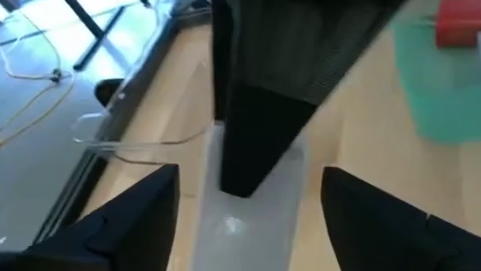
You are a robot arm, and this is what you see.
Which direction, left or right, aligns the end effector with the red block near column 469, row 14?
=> right
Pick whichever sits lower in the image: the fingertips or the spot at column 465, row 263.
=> the spot at column 465, row 263
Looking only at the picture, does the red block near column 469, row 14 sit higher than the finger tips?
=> yes
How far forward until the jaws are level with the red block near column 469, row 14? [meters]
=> 0.255 meters
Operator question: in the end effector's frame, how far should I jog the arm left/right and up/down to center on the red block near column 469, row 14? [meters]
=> 0.224 meters right; 0.029 meters up
